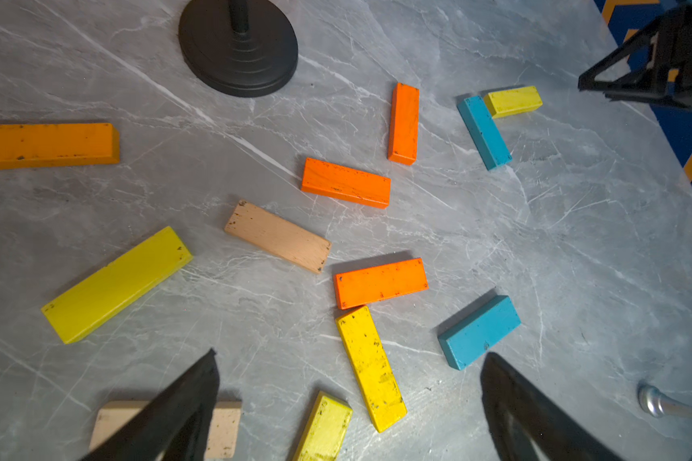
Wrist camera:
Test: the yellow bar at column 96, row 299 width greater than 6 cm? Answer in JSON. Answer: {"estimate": false}
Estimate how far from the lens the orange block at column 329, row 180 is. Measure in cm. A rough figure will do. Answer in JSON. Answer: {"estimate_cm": 26}
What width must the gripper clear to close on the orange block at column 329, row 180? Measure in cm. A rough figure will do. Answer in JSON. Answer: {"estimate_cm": 3}
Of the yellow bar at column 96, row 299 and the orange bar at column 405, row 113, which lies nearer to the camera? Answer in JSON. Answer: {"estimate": "yellow bar"}
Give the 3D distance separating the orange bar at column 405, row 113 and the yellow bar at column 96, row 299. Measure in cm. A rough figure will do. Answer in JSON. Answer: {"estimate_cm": 31}
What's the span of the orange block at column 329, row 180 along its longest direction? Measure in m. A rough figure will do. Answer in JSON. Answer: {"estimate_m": 0.09}
